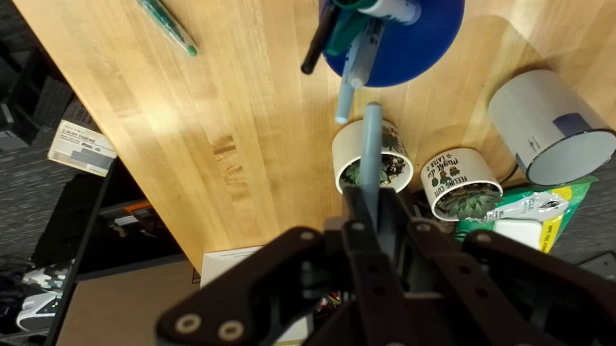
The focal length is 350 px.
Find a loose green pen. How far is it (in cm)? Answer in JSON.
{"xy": [169, 29], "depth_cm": 27.7}
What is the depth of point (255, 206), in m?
0.483
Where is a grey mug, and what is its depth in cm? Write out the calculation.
Location: (536, 116)
Edge pixels: (517, 75), (585, 176)
Apparent size = √((585 − 517)² + (176 − 75)²) = 122 px
Actual size ≈ 10.9 cm
Depth = focal length × actual size ÷ apparent size = 350 × 10.9 ÷ 122 = 31.3 cm
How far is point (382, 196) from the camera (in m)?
0.161
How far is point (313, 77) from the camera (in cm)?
33.2
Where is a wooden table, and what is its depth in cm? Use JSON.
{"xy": [269, 201], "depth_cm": 47.5}
